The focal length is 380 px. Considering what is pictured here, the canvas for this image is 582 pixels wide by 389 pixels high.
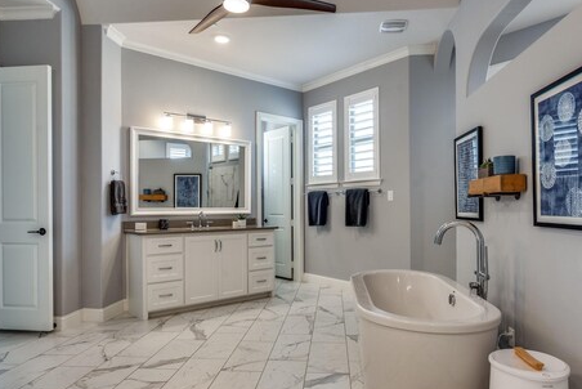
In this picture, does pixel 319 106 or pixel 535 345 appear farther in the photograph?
pixel 319 106

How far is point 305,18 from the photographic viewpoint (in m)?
3.65

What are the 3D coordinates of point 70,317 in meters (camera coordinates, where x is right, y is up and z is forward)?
(-1.97, -1.11, 3.48)

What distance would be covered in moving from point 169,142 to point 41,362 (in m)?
2.48

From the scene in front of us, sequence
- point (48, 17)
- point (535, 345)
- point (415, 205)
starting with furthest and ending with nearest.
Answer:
point (415, 205) > point (48, 17) > point (535, 345)

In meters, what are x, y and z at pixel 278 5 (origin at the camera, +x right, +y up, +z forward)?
(-0.08, 1.32, 2.68)

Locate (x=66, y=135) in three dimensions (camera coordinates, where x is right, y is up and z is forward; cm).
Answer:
(-199, 52, 349)

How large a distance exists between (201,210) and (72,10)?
230cm

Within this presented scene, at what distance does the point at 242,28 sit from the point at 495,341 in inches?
138

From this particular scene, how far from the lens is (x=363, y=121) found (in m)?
4.76

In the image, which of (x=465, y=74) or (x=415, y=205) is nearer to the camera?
(x=465, y=74)

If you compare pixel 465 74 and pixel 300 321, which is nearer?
pixel 465 74

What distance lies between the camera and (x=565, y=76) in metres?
1.63

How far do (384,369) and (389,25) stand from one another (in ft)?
10.6

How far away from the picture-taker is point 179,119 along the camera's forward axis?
450 cm

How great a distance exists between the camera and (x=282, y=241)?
5.63 meters

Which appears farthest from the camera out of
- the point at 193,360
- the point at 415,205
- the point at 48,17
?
the point at 415,205

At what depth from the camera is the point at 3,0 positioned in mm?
3307

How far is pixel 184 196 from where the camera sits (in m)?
4.50

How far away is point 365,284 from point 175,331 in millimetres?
1803

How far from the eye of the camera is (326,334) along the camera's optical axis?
323 cm

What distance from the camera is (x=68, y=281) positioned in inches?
138

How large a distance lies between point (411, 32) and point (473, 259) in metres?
2.48
